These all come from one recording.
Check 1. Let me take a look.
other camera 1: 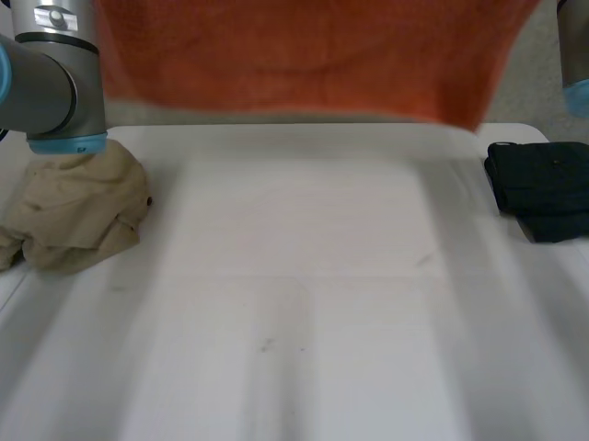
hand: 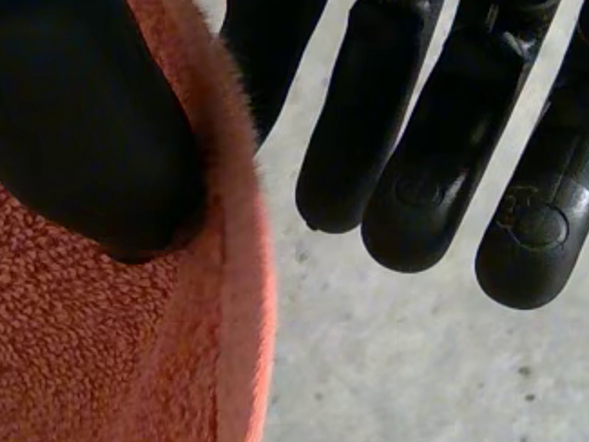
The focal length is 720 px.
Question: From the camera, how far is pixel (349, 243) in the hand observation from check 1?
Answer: 59.0 cm or so.

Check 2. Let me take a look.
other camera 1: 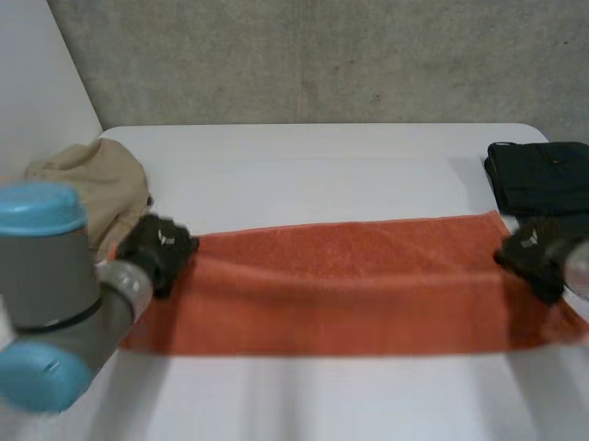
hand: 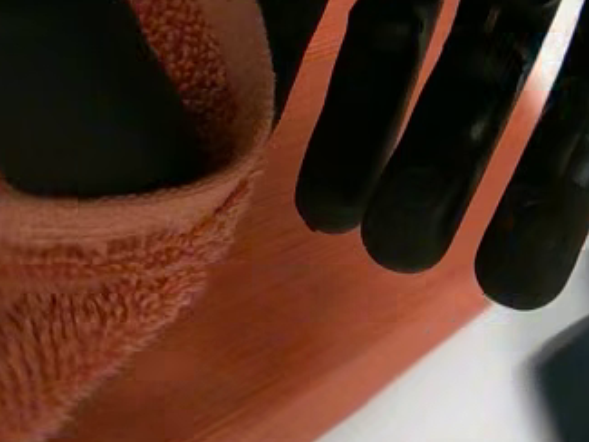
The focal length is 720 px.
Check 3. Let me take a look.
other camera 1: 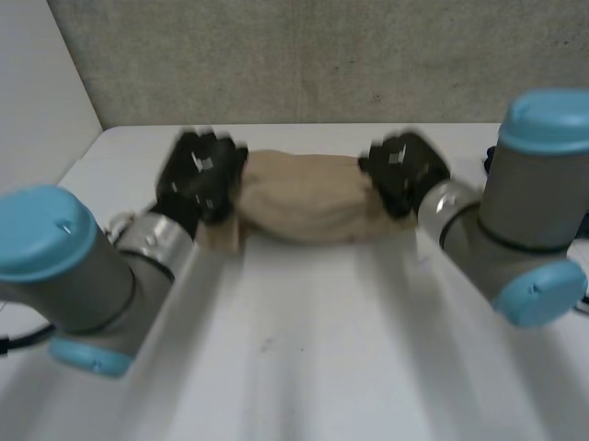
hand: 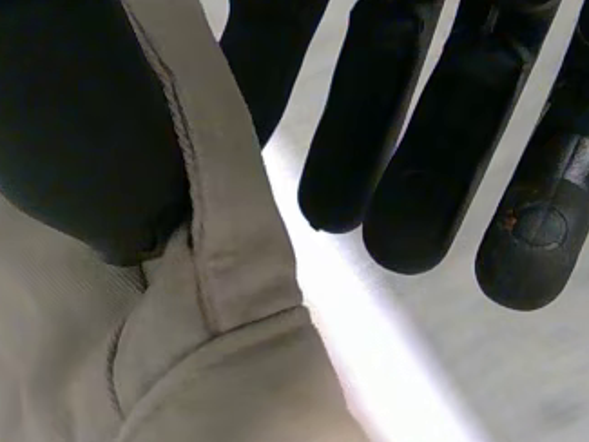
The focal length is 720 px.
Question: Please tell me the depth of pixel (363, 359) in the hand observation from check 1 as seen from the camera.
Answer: Maybe 57.2 cm.

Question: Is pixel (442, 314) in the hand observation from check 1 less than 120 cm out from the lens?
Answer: Yes.

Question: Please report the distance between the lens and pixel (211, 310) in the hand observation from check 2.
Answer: It's 21.3 cm away.

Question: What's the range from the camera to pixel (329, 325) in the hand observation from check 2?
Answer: Close to 23.0 cm.

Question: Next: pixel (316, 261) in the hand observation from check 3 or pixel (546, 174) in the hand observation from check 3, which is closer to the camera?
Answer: Pixel (546, 174) in the hand observation from check 3 is nearer.

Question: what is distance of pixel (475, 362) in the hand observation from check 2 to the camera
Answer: About 26.6 cm from the camera.

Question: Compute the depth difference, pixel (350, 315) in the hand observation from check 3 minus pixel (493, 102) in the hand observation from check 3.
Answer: About 45.9 cm.

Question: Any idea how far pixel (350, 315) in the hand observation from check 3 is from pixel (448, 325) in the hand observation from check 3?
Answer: My estimate is 10.7 cm.

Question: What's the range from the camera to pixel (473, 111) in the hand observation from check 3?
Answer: About 12.9 cm.

